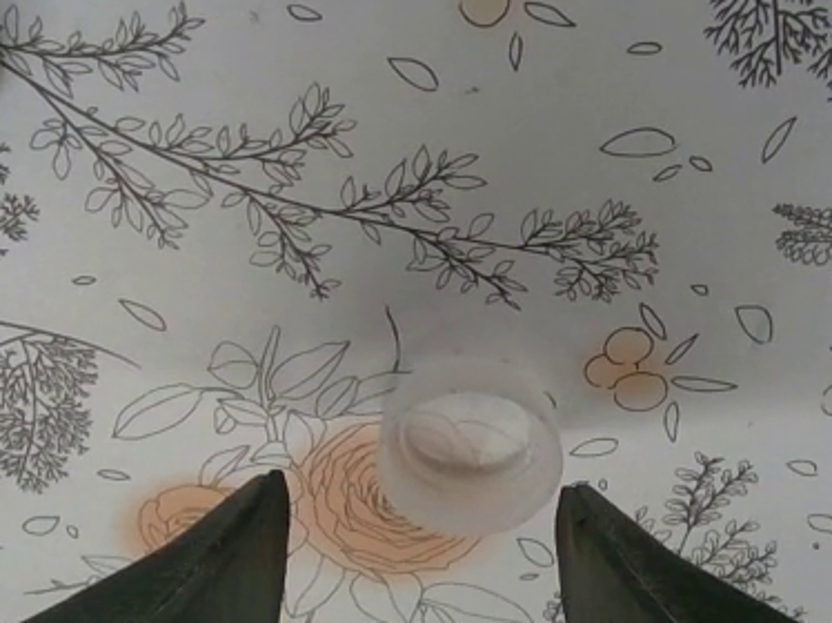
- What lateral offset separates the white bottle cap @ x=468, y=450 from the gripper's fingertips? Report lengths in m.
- 0.009 m to the right.
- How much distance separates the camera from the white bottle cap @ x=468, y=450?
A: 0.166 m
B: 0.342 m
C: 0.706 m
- A
